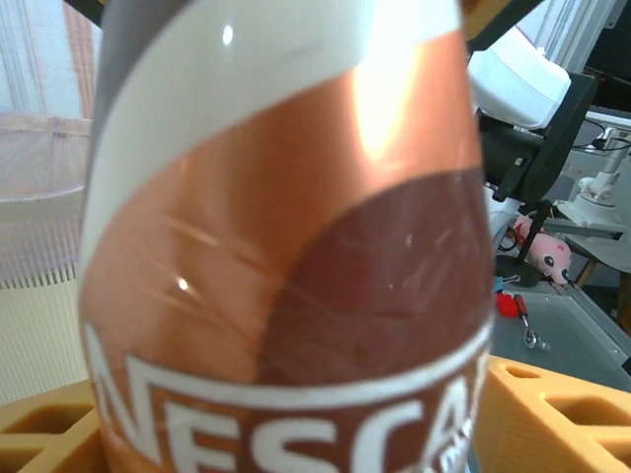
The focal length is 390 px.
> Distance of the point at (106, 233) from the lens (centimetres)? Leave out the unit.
5.1
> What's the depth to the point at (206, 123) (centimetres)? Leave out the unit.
4.6
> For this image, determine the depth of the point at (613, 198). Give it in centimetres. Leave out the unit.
113.7
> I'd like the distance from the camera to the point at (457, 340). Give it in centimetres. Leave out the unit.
6.2
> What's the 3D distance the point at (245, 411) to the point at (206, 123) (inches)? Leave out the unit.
1.5
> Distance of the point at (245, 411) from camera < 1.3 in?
no
